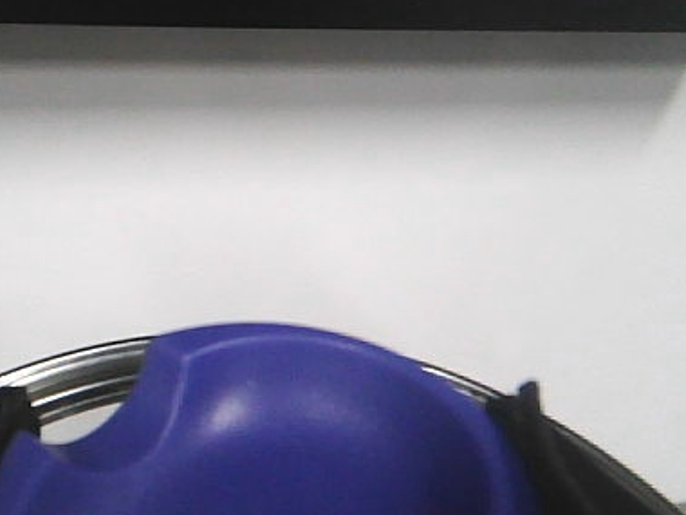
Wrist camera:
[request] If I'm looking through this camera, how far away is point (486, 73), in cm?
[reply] Around 42.4cm.
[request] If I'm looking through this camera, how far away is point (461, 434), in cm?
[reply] Around 11.0cm.
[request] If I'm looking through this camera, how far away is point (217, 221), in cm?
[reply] Around 40.1cm.
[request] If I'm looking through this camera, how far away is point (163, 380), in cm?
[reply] Around 11.0cm.
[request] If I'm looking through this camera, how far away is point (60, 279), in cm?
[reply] Around 38.4cm.
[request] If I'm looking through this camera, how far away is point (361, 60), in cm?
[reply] Around 39.9cm.
